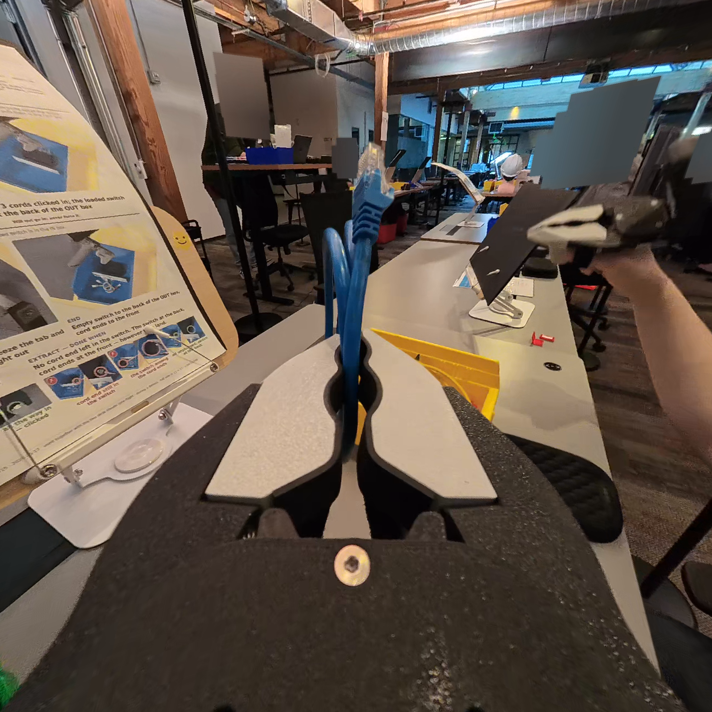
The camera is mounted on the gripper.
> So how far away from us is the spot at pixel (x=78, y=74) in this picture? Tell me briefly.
Measured from the camera, the spot at pixel (x=78, y=74) is 3.197 meters away.
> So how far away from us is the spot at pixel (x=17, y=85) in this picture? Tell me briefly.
Measured from the camera, the spot at pixel (x=17, y=85) is 0.320 meters away.
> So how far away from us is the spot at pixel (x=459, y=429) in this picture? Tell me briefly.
Measured from the camera, the spot at pixel (x=459, y=429) is 0.080 meters away.
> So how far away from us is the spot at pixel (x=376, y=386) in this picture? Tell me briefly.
Measured from the camera, the spot at pixel (x=376, y=386) is 0.095 meters away.
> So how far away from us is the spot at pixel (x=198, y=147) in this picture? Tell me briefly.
Measured from the camera, the spot at pixel (x=198, y=147) is 4.597 meters away.
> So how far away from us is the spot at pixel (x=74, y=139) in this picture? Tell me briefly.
Measured from the camera, the spot at pixel (x=74, y=139) is 0.336 meters away.
